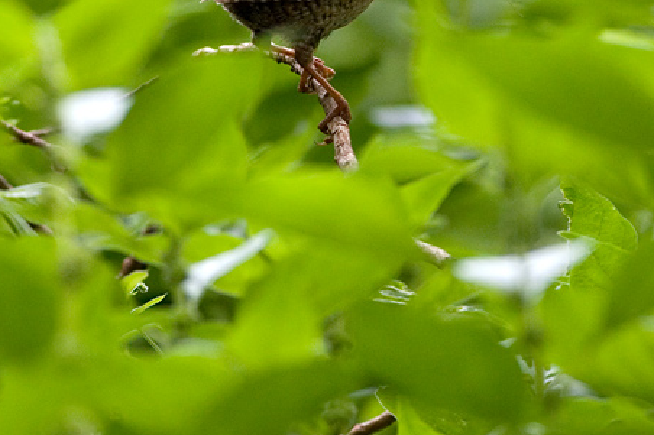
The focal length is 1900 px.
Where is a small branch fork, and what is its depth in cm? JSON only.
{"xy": [320, 93], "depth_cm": 72.1}
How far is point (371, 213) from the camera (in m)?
0.441
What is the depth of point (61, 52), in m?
0.447
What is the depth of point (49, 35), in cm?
44.8
